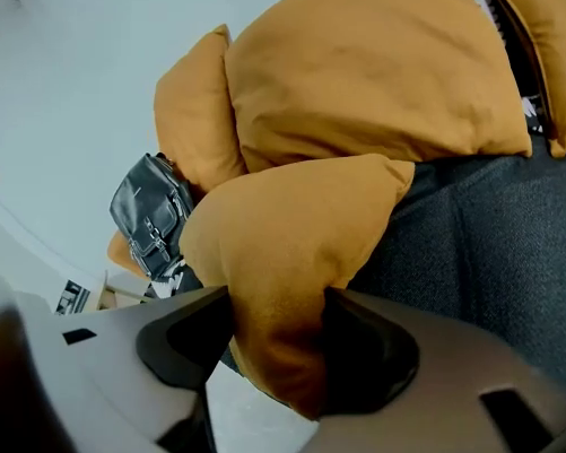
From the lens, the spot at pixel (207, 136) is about 36.2 cm away.
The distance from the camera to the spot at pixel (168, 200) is 37.7 cm.
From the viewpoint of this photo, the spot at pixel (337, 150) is 23.1 cm away.
